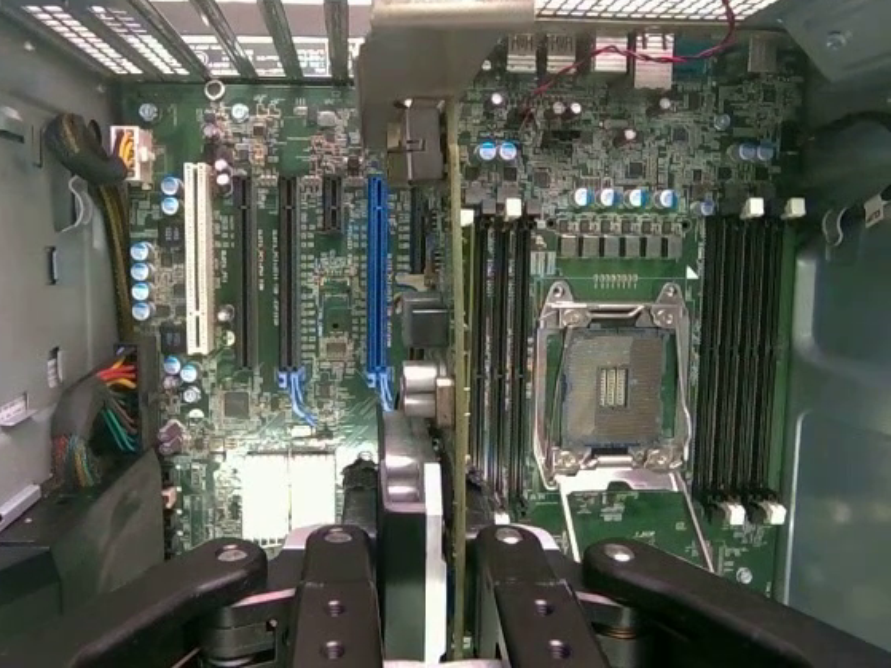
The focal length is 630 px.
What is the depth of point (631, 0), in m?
0.237
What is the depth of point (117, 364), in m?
0.266
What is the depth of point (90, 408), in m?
0.236
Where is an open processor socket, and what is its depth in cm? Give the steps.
Location: (612, 380)
Edge pixels: (610, 304), (613, 468)
Apparent size = sqrt((613 - 610)^2 + (468 - 304)^2) = 164 px
Actual size: about 8.0 cm
Distance from the camera = focal length * actual size / apparent size = 630 * 8.0 / 164 = 30.7 cm
